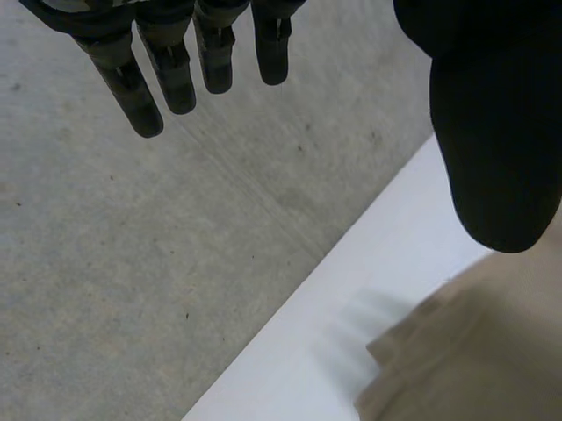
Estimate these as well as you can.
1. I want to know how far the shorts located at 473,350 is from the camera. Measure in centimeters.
21.2 centimeters
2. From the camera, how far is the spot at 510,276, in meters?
0.230 meters
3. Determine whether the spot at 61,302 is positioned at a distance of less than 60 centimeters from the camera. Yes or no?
yes
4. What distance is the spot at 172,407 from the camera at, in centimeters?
50.4 centimeters
